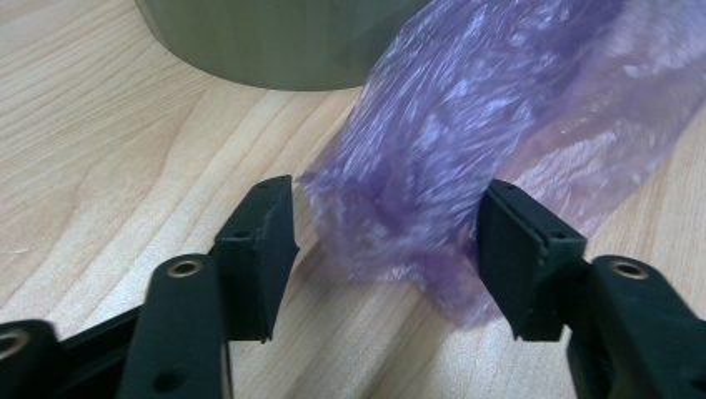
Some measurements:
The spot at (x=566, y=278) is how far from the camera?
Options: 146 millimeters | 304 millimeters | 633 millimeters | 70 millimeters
70 millimeters
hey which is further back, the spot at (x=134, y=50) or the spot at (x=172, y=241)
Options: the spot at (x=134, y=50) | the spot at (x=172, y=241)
the spot at (x=134, y=50)
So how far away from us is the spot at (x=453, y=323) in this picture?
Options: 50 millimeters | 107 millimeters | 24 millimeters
107 millimeters
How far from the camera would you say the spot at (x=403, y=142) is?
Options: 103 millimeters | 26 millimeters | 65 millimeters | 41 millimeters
103 millimeters
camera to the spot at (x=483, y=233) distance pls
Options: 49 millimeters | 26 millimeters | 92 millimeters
92 millimeters
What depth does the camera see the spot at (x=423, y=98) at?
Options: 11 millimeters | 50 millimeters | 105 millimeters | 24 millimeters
105 millimeters
